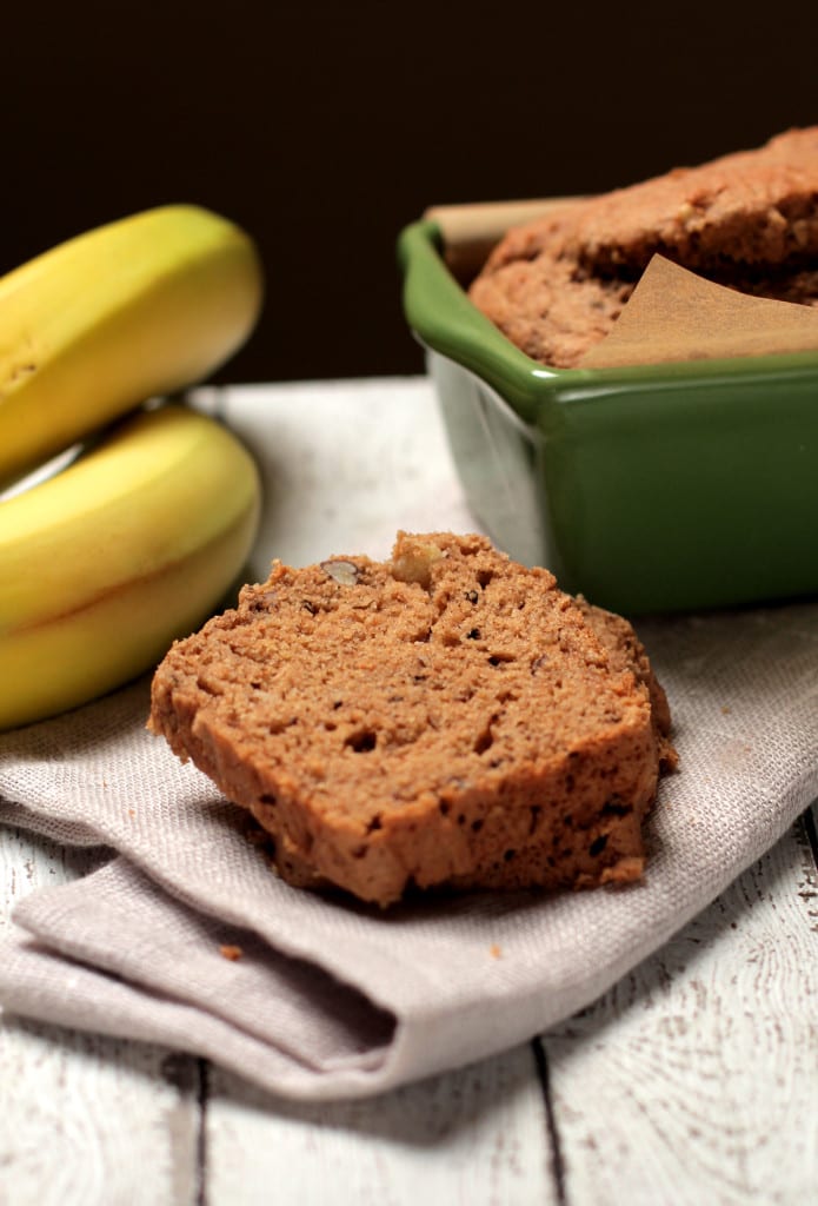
the almond flour bread @ (423, 721) maximum length (mm) ... 100
